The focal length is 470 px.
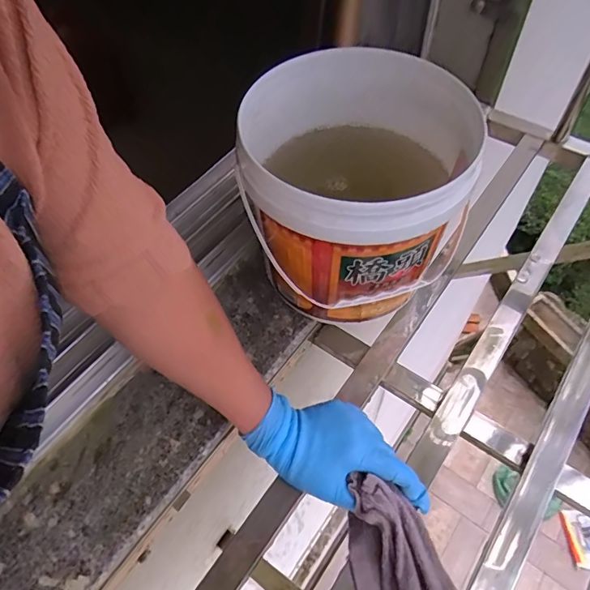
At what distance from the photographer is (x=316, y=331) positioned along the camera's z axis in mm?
549

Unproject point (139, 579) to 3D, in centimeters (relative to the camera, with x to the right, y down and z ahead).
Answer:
(-19.4, 35.6, 58.5)

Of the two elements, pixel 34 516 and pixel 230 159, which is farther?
pixel 230 159

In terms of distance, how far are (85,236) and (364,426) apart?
29.6cm

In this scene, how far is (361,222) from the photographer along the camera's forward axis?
0.35 meters

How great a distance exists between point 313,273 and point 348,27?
535 mm

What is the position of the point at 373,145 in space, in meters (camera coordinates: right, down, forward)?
(0.085, -0.162, 0.507)

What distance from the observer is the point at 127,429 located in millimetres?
459

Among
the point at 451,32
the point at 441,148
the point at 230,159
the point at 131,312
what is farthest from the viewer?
the point at 451,32

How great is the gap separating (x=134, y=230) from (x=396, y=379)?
34.1 centimetres

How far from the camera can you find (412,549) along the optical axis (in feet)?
1.28

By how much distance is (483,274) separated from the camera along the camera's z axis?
0.93m

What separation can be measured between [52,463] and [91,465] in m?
0.04

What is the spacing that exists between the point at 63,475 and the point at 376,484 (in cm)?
28.9

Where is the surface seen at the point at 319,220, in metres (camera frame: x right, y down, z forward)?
(0.019, -0.058, 0.364)

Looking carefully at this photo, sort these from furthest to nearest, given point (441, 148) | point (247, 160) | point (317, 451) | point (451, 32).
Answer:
point (451, 32) > point (441, 148) > point (317, 451) > point (247, 160)

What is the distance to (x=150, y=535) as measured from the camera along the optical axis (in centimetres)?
43.1

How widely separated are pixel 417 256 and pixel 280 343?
0.578 ft

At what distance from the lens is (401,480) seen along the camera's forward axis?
0.42 meters

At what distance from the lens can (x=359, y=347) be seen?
0.54m

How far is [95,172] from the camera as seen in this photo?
272 millimetres

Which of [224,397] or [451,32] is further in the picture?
[451,32]
